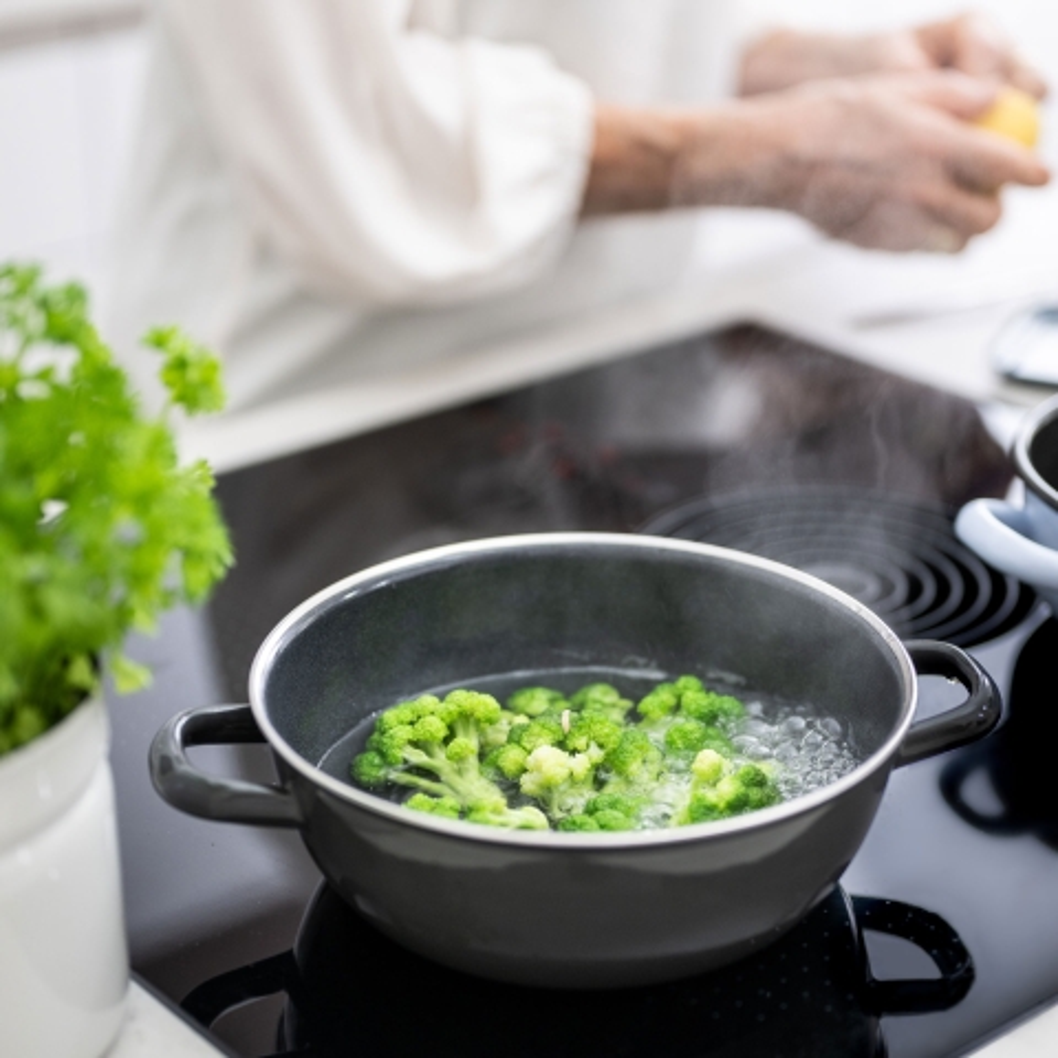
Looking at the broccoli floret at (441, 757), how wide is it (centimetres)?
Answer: 4.7 centimetres
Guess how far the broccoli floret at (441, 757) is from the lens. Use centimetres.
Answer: 84.2 centimetres
